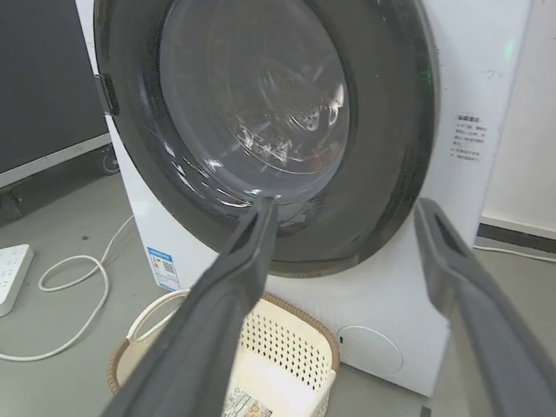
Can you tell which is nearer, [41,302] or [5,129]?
[41,302]

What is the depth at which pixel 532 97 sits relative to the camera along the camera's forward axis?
0.68 m

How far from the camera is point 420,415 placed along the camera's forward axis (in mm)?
552

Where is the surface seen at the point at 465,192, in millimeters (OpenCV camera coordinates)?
(202, -17, 346)

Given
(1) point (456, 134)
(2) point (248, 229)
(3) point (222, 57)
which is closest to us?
(2) point (248, 229)

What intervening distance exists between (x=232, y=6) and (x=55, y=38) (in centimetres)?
93.9

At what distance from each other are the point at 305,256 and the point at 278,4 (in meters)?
0.31

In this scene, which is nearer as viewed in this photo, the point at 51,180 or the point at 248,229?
the point at 248,229

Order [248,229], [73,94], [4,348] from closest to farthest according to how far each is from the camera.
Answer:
[248,229] < [4,348] < [73,94]

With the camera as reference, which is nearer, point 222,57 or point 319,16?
point 319,16

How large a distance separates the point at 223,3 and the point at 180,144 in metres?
0.22

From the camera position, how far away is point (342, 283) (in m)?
0.51

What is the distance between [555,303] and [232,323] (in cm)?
90.2

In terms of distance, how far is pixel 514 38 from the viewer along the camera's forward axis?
0.849ft

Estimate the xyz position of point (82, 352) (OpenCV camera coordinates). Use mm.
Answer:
(-375, 279, 739)

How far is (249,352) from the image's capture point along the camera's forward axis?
0.68 m

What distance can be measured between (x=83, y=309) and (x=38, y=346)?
0.340ft

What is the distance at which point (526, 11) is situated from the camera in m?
0.25

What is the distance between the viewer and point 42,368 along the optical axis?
2.357 ft

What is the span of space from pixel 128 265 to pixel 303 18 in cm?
80.1

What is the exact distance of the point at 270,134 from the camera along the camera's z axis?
501 mm

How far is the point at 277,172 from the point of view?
1.711ft

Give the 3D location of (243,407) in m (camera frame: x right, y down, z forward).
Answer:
(-0.056, 0.331, 0.602)
